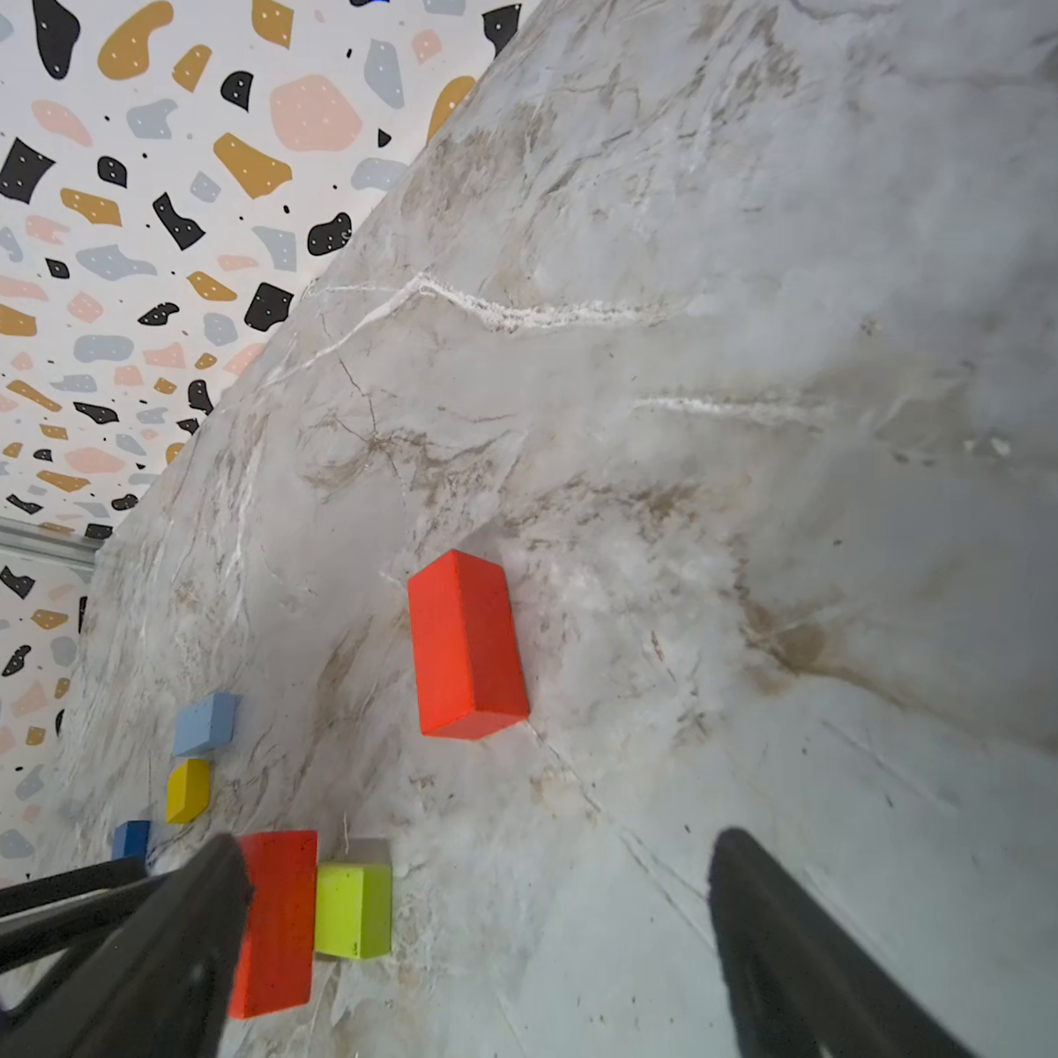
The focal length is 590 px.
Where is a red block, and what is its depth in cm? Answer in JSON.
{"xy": [470, 685], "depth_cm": 20.5}
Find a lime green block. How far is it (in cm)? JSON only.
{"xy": [353, 887], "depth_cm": 24.2}
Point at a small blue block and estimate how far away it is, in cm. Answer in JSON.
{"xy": [205, 721], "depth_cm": 38.9}
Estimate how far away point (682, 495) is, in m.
0.20
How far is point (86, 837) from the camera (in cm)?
54.7
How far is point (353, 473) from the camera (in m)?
0.36
